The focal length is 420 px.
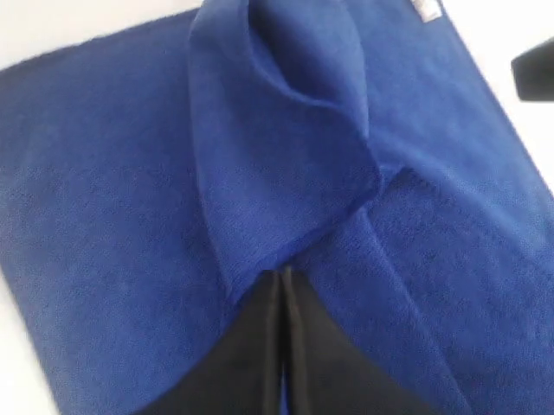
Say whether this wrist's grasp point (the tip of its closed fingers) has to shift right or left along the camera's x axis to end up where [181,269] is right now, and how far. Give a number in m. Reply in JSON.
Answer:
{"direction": "left", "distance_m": 0.047}

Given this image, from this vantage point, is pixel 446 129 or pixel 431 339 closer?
pixel 431 339

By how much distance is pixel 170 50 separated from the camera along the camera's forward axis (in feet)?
0.81

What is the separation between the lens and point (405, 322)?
0.22 metres

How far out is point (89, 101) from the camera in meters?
0.23

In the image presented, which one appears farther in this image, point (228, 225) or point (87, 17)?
point (87, 17)

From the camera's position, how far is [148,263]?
0.20 meters

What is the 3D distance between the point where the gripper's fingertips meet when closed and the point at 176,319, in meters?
0.10

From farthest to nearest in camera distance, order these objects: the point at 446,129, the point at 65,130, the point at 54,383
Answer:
the point at 446,129
the point at 65,130
the point at 54,383

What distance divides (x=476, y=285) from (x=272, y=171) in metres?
0.14

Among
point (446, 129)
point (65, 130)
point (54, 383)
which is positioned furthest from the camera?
point (446, 129)

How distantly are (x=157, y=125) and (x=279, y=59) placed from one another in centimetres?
7.5

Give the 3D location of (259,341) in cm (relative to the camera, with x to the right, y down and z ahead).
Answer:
(-0.3, 2.9, 8.0)

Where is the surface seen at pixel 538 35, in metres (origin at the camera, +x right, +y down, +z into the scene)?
(0.202, -0.117, 0.329)

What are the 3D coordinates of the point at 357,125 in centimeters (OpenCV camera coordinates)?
(4.1, -3.1, 21.3)

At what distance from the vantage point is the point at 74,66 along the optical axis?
0.770ft

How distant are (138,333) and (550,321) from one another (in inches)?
8.95

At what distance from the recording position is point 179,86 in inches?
9.34

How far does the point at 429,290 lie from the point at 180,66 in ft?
0.61

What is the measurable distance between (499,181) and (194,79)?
20.1 cm

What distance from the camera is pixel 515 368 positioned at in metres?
0.23

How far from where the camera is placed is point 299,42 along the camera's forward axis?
0.23 m

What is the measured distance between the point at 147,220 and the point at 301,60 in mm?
116

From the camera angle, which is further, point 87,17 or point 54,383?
point 87,17

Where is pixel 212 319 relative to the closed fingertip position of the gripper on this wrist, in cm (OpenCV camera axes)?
(-3.2, 3.0, 8.3)

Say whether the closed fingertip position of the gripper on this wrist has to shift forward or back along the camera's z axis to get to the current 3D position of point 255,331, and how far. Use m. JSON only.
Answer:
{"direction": "back", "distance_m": 0.036}

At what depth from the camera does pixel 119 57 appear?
24.0cm
